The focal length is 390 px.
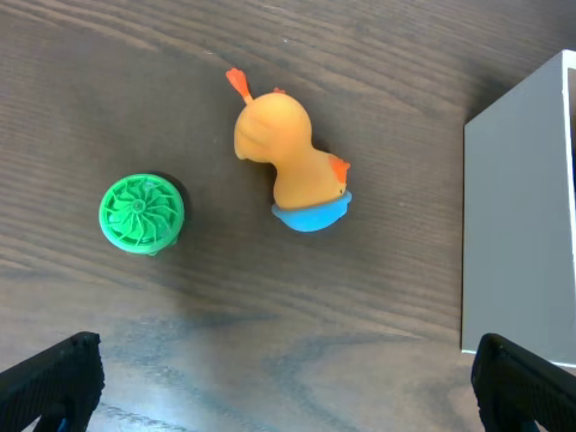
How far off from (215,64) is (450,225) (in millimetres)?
226

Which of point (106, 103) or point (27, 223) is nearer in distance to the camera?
point (27, 223)

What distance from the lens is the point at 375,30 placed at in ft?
1.128

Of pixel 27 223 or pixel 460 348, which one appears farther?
pixel 460 348

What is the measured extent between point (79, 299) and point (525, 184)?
0.293 meters

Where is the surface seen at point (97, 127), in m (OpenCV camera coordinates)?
(-0.137, -0.064, 0.278)

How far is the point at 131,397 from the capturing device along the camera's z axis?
0.789 feet

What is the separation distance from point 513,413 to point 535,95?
22.9 centimetres

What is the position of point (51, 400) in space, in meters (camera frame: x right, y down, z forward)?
(-0.048, 0.037, 0.077)

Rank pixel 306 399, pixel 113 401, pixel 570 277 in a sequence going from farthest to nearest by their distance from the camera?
pixel 306 399 > pixel 113 401 > pixel 570 277

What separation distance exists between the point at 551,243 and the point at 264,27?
0.263 metres

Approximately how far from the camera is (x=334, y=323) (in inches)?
10.82

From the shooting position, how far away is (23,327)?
23.9cm

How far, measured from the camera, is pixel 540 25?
1.249 feet

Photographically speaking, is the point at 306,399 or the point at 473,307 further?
the point at 473,307

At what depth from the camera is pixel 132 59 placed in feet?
0.972

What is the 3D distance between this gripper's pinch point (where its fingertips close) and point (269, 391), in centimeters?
18.1

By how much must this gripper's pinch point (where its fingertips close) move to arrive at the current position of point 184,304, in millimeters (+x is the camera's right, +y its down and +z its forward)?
(-67, 25, 164)

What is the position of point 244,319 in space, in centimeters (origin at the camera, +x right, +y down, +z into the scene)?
(-3.0, 7.0, 26.4)

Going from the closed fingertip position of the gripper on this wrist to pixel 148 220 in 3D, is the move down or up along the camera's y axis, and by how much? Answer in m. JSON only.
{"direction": "up", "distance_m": 0.031}

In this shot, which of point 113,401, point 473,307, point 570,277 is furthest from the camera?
point 473,307

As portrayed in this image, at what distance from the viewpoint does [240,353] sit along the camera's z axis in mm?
259

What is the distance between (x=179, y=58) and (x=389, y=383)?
0.288 metres

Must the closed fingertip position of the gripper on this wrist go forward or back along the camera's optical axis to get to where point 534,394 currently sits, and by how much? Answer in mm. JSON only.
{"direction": "back", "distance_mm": 19}

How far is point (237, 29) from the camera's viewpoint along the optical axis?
0.319m

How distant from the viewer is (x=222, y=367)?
25.5 cm

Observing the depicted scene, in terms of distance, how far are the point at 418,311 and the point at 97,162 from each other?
25.5 cm
